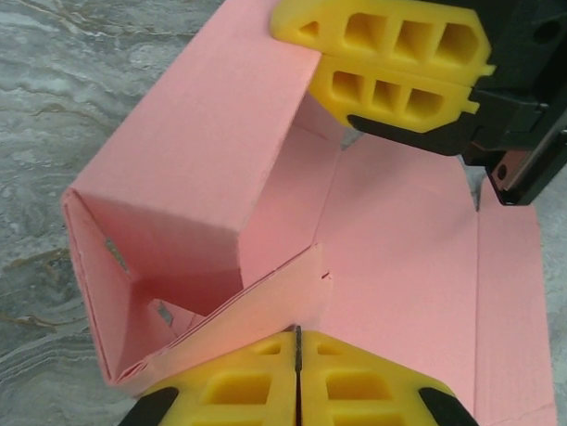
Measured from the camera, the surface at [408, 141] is 12 centimetres away.
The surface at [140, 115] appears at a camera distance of 9 centimetres.
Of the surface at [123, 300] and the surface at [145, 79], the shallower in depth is the surface at [123, 300].
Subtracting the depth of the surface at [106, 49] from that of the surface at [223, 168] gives -15 centimetres.
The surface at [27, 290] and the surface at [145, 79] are 14 centimetres apart.
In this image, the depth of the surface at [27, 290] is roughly 15 centimetres.
